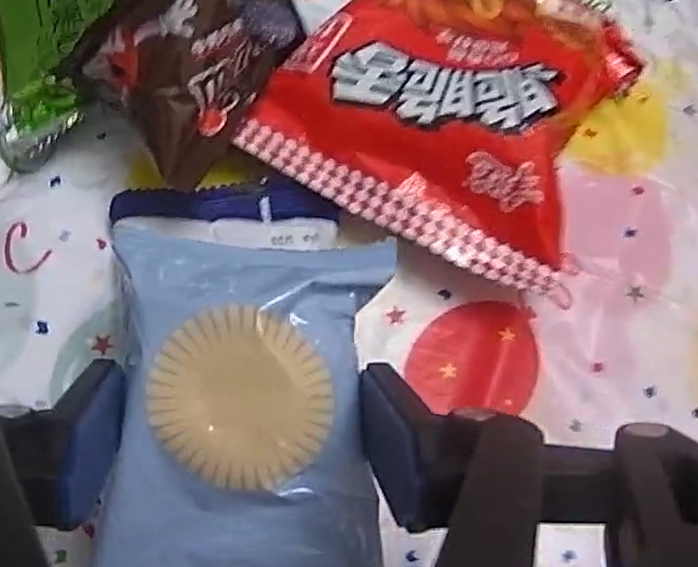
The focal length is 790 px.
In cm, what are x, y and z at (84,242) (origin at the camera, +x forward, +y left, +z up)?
(22.0, 7.6, 1.1)

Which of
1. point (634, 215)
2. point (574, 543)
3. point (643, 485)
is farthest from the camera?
point (634, 215)

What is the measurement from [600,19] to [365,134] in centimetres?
9.3

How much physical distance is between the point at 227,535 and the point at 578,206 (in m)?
0.161

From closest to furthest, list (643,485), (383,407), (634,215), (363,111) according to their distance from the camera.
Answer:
(643,485) → (383,407) → (363,111) → (634,215)

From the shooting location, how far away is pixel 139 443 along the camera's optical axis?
0.133 meters

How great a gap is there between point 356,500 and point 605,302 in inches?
4.92

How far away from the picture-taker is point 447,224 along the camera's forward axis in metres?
0.212

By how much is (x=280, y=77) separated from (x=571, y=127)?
0.087m

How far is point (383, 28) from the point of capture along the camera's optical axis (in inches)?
8.95

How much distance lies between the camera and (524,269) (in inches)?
8.27

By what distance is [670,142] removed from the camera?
0.257 meters

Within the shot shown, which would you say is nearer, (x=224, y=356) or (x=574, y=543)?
(x=224, y=356)

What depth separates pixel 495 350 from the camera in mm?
221

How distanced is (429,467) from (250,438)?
0.041m

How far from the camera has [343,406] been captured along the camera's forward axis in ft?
0.466

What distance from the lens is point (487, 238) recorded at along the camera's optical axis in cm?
21.2

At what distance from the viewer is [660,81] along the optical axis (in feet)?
0.879

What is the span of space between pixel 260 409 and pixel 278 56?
127 millimetres

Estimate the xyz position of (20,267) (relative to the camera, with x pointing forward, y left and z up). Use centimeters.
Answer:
(21.5, 9.4, 0.3)

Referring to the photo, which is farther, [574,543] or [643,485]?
[574,543]

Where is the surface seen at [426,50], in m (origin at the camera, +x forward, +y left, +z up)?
(0.226, -0.024, 0.068)

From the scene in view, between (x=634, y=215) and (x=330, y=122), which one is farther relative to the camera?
(x=634, y=215)
